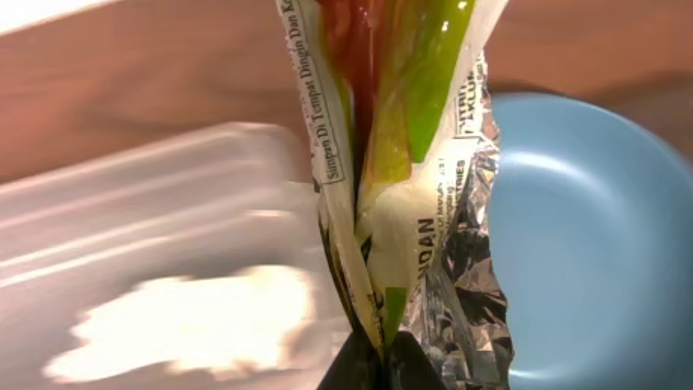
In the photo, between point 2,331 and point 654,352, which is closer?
point 654,352

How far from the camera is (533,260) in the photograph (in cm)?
30.1

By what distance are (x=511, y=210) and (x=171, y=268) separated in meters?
0.222

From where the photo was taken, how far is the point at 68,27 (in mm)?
389

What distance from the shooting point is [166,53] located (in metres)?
0.373

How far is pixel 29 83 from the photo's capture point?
14.85 inches

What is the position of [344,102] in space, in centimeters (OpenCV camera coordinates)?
(0.0, -1.4, 7.5)

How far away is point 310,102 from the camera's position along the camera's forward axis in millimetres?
73

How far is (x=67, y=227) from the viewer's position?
34.0 cm

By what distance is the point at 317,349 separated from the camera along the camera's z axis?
0.979 ft

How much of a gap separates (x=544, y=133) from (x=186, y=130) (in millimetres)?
242

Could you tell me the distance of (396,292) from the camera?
3.15 inches

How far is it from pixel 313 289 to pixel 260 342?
0.044m

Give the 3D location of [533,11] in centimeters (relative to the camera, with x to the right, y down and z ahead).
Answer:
(14.0, -13.7, 35.5)

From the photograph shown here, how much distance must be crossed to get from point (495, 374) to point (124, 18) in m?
0.390

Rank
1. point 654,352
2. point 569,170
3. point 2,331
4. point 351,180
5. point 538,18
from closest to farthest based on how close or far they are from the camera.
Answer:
1. point 351,180
2. point 654,352
3. point 569,170
4. point 2,331
5. point 538,18

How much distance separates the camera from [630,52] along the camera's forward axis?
1.109ft

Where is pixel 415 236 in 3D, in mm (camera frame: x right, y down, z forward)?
(11, 7, 79)

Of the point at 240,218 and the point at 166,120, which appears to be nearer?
the point at 240,218

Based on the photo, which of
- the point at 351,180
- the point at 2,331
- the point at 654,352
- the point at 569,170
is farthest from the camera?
the point at 2,331

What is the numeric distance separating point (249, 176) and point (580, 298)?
0.226 metres

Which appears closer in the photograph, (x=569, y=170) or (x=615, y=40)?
(x=569, y=170)

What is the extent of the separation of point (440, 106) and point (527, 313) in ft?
0.827
